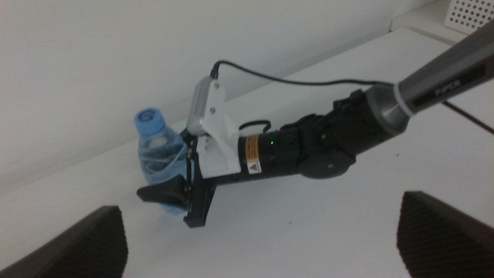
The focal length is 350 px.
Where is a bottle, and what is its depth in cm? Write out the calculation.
Pixel: (164, 149)
Edge pixels: (154, 108), (168, 179)
Span in the image = sqrt((168 - 154)^2 + (179 - 108)^2) = 72 px
True span ≈ 8.8 cm
Distance from the camera = focal length * true span / span in the image = 350 * 8.8 / 72 = 42.8 cm
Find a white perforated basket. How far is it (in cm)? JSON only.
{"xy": [471, 12], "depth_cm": 89.7}
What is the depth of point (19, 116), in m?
0.546
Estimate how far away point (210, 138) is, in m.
0.403
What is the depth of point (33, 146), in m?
0.586
